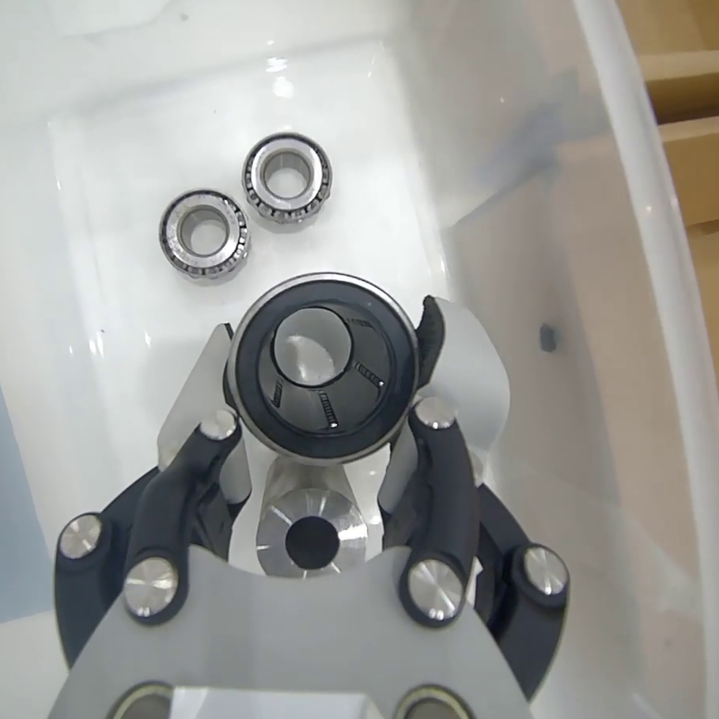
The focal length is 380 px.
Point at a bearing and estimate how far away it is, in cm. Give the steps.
Location: (285, 176)
Opposite edges: (287, 133), (287, 223)
Size in pixels = 223 − 133 = 90 px
Real size ≈ 3.8 cm
Distance = focal length × real size / size in pixels = 380 × 3.8 / 90 = 16.0 cm
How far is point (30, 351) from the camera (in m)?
0.170
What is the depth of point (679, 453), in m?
0.085
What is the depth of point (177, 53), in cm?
16.1
